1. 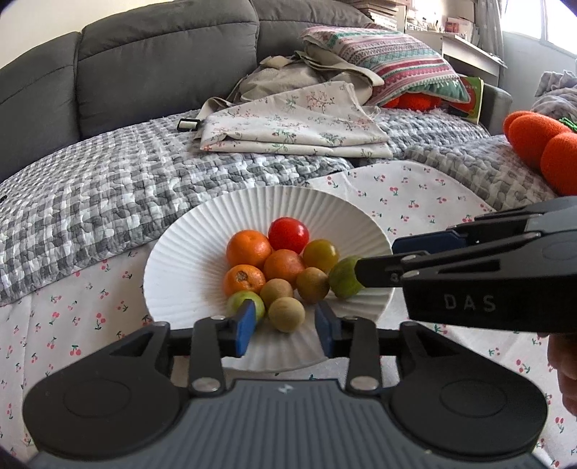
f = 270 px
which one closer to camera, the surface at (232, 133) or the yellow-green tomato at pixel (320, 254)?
Looks like the yellow-green tomato at pixel (320, 254).
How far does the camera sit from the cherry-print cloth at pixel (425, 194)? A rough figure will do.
It's 13 in away.
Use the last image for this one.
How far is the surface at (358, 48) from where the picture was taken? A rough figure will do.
I'd estimate 20 in.
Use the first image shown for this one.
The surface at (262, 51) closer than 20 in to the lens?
Nope.
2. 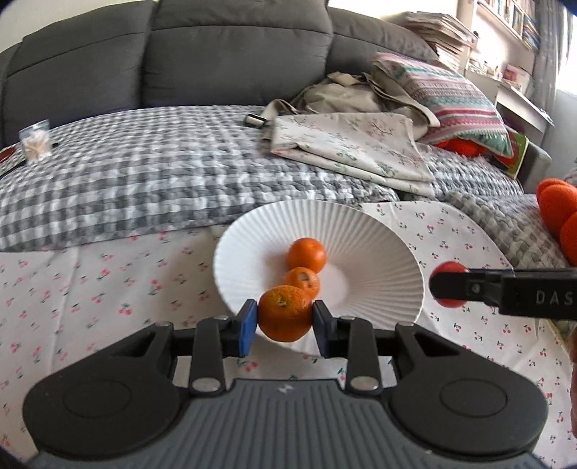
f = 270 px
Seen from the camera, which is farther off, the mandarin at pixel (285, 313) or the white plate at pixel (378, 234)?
That's the white plate.
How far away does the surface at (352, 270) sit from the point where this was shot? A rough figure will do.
It's roughly 12 in from the lens.
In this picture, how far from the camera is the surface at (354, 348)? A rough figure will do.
3 in or so.
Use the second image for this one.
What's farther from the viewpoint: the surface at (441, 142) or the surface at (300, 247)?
Probably the surface at (441, 142).
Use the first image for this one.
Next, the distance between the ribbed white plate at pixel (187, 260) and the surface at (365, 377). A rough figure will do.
Estimated: 8 in.
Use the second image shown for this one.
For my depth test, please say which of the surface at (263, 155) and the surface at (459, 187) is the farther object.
I think the surface at (459, 187).
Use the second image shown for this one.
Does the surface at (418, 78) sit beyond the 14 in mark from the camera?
Yep.
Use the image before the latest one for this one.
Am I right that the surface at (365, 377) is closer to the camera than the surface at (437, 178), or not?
Yep.
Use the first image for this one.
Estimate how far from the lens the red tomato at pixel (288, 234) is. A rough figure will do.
Roughly 10 in.
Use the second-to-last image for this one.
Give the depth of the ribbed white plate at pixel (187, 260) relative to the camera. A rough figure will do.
It's roughly 10 in from the lens.
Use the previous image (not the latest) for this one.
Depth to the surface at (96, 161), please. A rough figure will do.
It's 16 in away.
